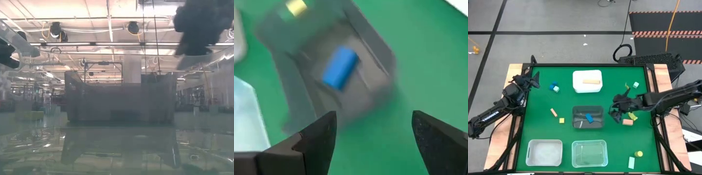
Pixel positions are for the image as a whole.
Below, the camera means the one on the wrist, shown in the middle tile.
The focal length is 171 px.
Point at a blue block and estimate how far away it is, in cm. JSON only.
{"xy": [340, 67], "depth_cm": 24.3}
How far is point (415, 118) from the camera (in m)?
0.100
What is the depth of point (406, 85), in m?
0.227
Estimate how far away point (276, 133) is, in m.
0.264
